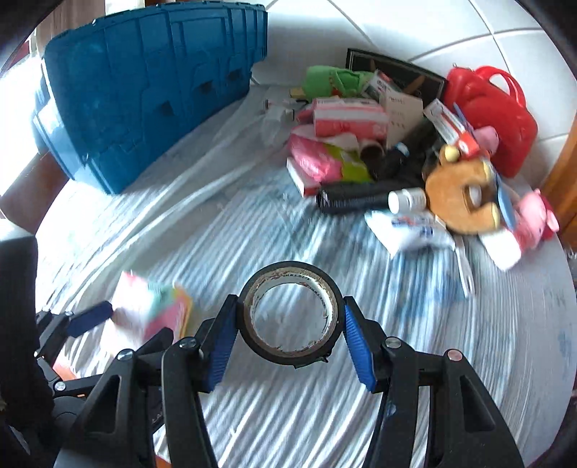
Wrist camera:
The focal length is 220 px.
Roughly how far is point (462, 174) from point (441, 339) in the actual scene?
19.0 centimetres
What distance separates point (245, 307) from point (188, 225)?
18.4 centimetres
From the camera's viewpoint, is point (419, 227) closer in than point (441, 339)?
no
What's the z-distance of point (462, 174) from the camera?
19.5 centimetres
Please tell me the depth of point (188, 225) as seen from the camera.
25.3 centimetres
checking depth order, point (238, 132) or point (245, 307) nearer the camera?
point (245, 307)
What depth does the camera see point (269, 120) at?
32.3 centimetres
